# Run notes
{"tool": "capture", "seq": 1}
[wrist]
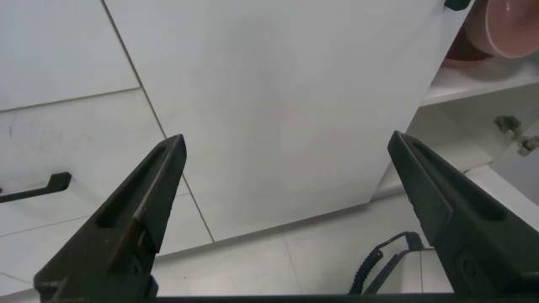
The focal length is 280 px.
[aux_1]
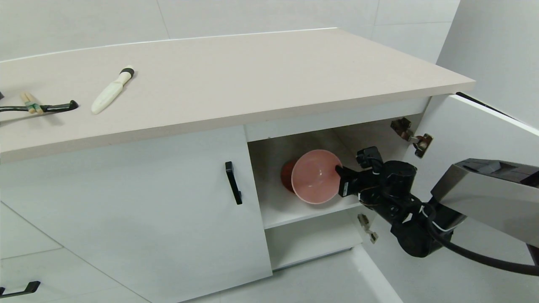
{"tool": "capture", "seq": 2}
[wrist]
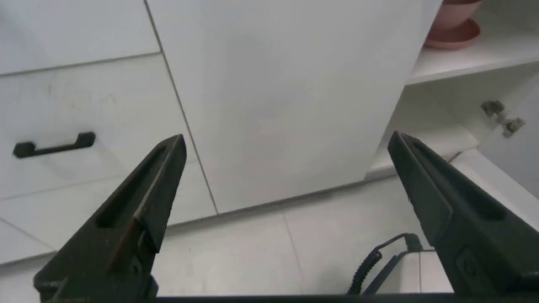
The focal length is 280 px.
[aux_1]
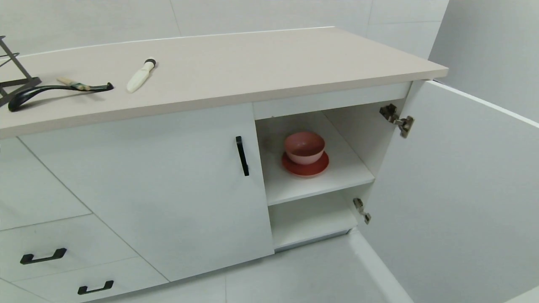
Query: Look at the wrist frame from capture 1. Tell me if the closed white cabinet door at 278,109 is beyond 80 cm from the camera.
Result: no
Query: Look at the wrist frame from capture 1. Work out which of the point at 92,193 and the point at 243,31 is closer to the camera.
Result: the point at 243,31
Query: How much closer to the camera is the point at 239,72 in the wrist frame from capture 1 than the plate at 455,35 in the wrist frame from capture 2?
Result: 26.8 cm
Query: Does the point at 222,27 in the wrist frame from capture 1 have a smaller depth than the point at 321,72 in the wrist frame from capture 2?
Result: yes
